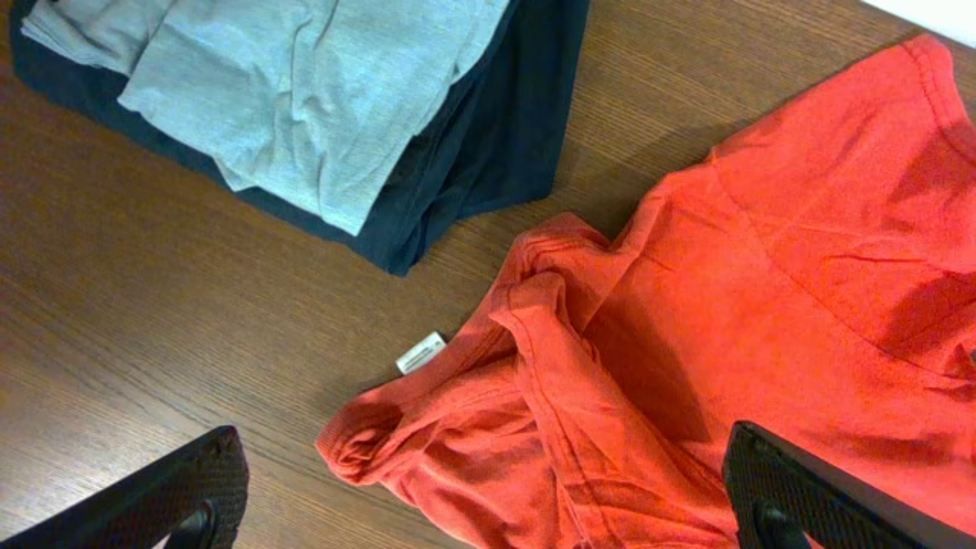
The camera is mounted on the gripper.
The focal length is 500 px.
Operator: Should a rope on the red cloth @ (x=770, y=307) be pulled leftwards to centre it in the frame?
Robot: Yes.
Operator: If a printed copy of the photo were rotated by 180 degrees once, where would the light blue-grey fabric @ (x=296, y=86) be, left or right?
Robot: Right.
